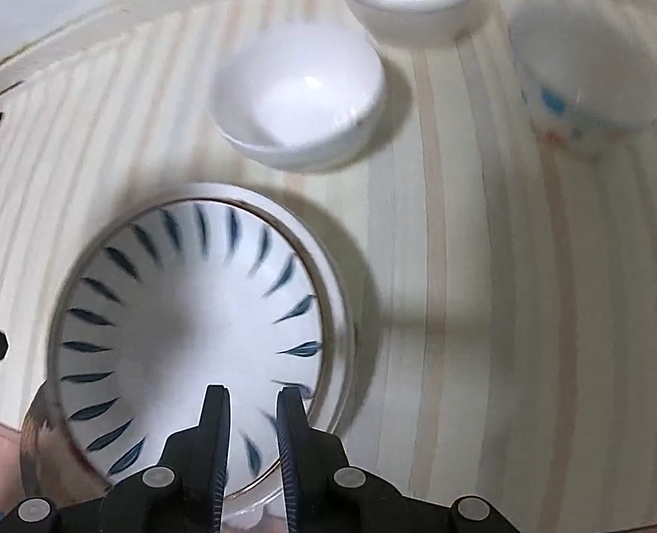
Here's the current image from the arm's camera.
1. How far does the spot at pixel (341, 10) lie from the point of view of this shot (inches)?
It's roughly 12.9 in from the lens.
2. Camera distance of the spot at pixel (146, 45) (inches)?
Depth: 14.8 in.
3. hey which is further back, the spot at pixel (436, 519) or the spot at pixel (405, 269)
I think the spot at pixel (405, 269).
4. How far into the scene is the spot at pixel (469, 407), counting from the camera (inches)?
It's 8.2 in away.
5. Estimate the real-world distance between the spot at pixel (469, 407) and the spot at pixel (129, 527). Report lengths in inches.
Approximately 7.7 in.
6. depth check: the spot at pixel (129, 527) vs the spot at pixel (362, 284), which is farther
That would be the spot at pixel (362, 284).
